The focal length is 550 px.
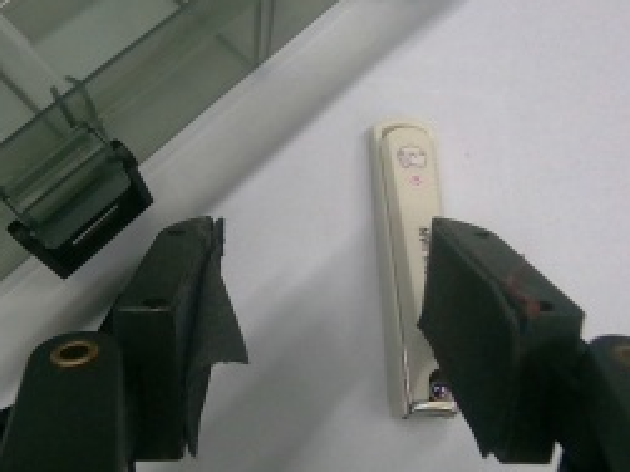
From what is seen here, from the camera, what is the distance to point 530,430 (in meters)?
0.075

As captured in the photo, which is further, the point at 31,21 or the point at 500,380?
the point at 31,21

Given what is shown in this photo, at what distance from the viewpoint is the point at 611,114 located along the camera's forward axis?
157mm

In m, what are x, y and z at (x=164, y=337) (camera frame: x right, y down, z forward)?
(-0.020, 0.013, 0.070)

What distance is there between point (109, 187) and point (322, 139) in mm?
59

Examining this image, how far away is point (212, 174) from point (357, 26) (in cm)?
6.0

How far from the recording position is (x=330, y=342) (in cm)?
12.6

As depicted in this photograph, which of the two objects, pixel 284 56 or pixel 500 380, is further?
pixel 284 56

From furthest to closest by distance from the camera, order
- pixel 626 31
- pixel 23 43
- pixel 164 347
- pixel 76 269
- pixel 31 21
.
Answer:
pixel 626 31 → pixel 31 21 → pixel 76 269 → pixel 23 43 → pixel 164 347

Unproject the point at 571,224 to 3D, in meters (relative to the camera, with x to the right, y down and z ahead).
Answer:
(0.065, -0.003, 0.145)

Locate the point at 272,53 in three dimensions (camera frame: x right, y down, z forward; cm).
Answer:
(-1.2, -4.8, 14.5)

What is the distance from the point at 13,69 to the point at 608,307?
0.496 feet

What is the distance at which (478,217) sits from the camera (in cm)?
14.2

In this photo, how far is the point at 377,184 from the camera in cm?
13.5

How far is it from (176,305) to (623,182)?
0.130 meters

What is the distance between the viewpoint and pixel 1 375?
113 millimetres

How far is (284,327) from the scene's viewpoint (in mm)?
126

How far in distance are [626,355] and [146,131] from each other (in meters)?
0.098

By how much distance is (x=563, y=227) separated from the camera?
145mm

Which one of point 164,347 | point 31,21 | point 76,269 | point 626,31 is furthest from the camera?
point 626,31

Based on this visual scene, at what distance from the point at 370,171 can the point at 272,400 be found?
0.061 m

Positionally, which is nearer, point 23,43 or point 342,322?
point 23,43

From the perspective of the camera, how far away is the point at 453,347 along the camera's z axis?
0.089 m
